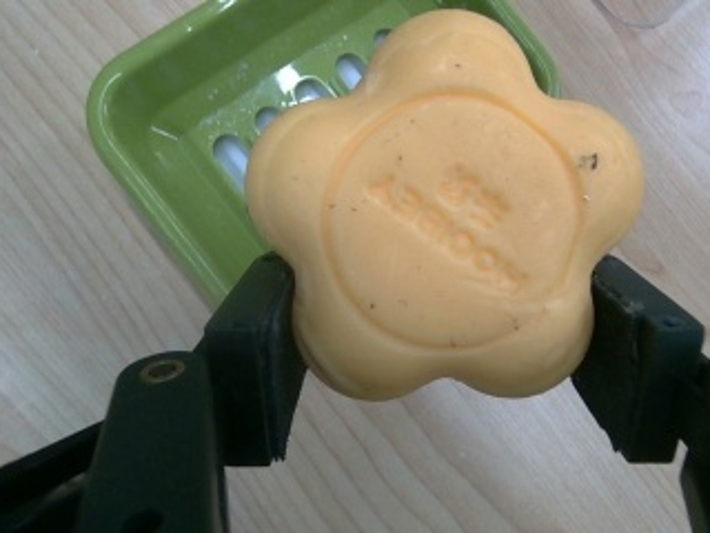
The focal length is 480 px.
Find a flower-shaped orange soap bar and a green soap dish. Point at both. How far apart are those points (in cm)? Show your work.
Flower-shaped orange soap bar: at (447, 185), depth ≈ 6.7 cm
Green soap dish: at (251, 56), depth ≈ 15.7 cm
Difference across the image ≈ 8.0 cm
Depth difference = 15.7 − 6.7 = 9.0 cm
Distance = √(difference across the image² + depth difference²) = √(8.0² + 9.0²) = 12.0 cm
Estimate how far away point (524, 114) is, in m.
0.067
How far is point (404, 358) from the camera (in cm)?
7.0
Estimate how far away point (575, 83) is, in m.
0.196
